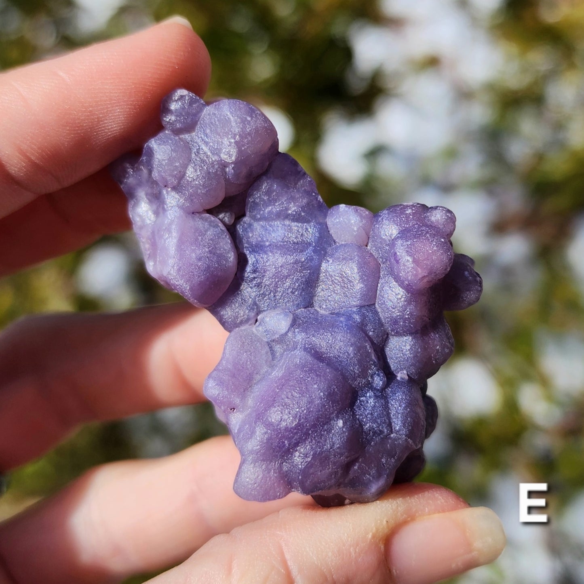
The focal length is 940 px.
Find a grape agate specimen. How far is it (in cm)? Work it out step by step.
Location: (300, 302)
Edge pixels: (169, 95), (409, 477)
Span in the image = √((409 - 169)² + (477 - 95)²) = 451 px
Real span ≈ 5.4 cm
Depth = focal length · real span / span in the image = 940 · 5.4 / 451 = 11.3 cm
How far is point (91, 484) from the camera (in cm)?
15.2
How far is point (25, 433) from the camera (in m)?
0.15
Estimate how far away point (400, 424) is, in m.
0.11
